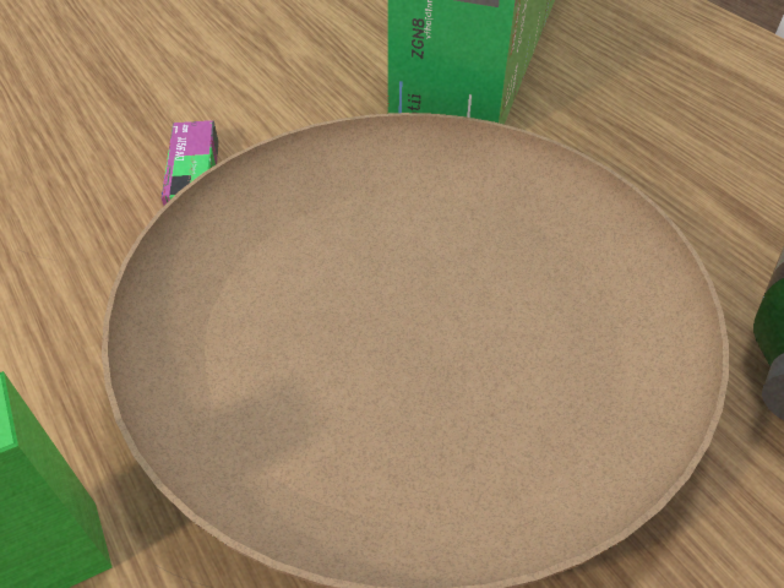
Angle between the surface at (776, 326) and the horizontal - 75 degrees
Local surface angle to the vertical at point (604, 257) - 66 degrees
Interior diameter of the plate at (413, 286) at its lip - 9.8 in
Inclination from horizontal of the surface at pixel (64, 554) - 90 degrees
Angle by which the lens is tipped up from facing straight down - 42 degrees
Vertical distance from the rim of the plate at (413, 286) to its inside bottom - 1.0 in
